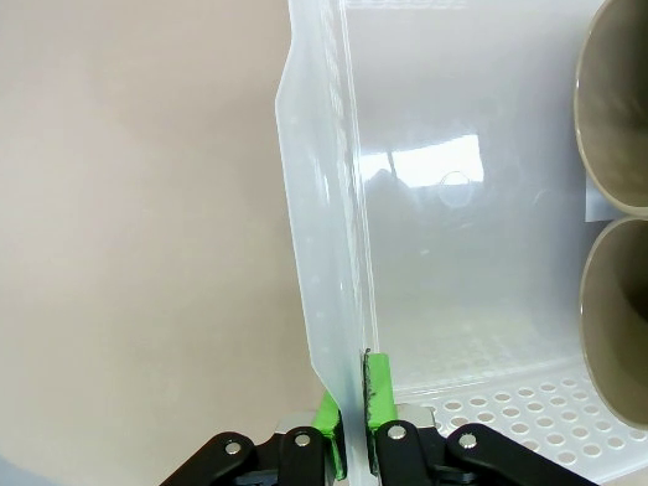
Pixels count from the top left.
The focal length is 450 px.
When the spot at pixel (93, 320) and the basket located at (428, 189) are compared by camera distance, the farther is the spot at pixel (93, 320).
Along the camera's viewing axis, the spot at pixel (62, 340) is 29 centimeters out.
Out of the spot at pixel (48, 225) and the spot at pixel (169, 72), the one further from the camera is the spot at pixel (48, 225).
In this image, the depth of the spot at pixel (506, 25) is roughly 18 centimeters.
